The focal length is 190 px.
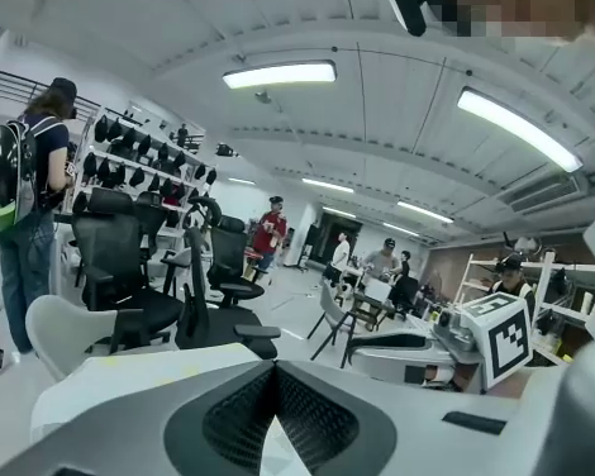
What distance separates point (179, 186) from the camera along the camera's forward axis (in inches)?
97.33

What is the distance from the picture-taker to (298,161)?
4.293 metres

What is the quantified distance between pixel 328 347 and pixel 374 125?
2878mm

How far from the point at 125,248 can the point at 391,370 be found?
157.2 cm

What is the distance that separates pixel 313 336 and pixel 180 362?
211.5cm

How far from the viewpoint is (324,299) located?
6.061ft

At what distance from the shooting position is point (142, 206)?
166.5cm

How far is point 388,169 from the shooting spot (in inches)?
129.46

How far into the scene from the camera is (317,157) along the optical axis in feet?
12.546

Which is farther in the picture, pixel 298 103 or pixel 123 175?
pixel 298 103

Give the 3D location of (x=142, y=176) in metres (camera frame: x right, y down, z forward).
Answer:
(-1.829, -0.805, 1.859)

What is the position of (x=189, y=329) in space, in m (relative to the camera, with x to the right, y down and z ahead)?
(-0.573, 0.478, 0.838)

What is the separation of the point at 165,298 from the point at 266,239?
1.966m

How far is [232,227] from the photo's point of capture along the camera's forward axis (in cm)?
210.9

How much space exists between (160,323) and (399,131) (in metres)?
3.157

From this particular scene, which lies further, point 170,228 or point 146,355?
point 170,228

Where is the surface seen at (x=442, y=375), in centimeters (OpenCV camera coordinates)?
(14.6, 12.7, 13.3)

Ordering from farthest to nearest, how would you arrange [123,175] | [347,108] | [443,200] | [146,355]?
[443,200], [347,108], [123,175], [146,355]

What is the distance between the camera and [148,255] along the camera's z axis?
1.832 m

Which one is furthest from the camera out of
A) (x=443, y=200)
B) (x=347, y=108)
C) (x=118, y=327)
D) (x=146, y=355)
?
(x=443, y=200)

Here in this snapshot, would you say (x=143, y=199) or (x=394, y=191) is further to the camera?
(x=394, y=191)

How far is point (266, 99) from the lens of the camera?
1.968m

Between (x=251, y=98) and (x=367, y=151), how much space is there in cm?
186.9
